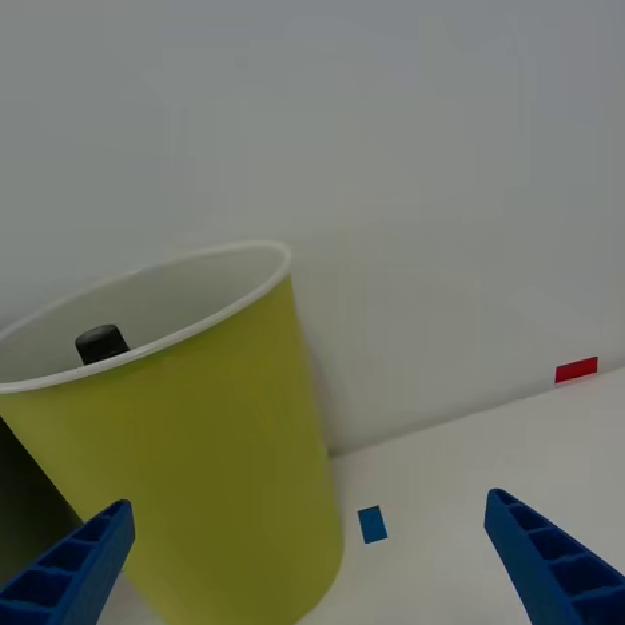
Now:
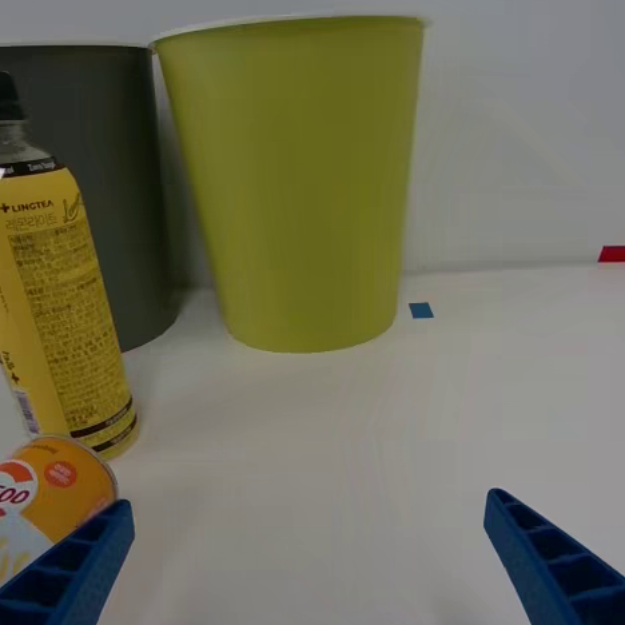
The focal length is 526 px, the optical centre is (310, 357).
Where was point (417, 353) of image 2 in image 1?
[373, 622]
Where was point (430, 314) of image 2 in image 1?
[382, 530]
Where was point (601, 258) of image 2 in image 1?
[557, 379]
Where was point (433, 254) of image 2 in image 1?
[373, 423]
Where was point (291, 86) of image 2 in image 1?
[130, 423]
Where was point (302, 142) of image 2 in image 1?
[165, 468]
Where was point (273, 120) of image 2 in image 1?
[121, 459]
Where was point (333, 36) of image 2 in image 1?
[162, 365]
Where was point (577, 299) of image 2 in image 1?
[542, 466]
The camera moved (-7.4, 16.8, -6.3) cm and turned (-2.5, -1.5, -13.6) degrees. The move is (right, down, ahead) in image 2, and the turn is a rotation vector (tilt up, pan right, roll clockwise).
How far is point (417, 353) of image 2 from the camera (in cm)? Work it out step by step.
Match in image 1: (373, 622)
Lens distortion: small
With the camera's turn undone = (373, 622) rotated by (2.5, 1.5, 13.6) degrees = (325, 603)
Shift in y = 603 − 353 = 250 px
Pixels from centre = 603 − 357 = 246 px
Depth = (focal length × move down − pixels from centre × move ahead) / shift = (526 × 16.8 − 246 × (-6.3)) / 250 = (8836.8 − (-1549.8)) / 250 = 10386.6 / 250 = 41.5 cm
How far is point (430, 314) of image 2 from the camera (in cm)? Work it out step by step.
Match in image 1: (382, 530)
Lens distortion: small
With the camera's turn undone = (382, 530) rotated by (2.5, 1.5, 13.6) degrees = (355, 519)
Shift in y = 519 − 314 = 205 px
Pixels from centre = 519 − 357 = 162 px
Depth = (focal length × move down − pixels from centre × move ahead) / shift = (526 × 16.8 − 162 × (-6.3)) / 205 = (8836.8 − (-1020.6)) / 205 = 9857.4 / 205 = 48.1 cm
